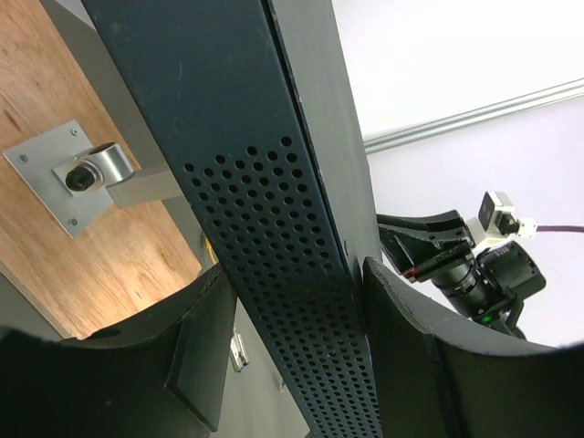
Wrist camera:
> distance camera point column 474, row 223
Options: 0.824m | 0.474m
0.474m
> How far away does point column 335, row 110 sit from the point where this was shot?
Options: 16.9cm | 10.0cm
16.9cm
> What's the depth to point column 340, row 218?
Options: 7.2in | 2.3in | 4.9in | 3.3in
4.9in
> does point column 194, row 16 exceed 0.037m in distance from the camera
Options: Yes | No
Yes
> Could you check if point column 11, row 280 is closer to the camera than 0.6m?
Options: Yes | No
Yes
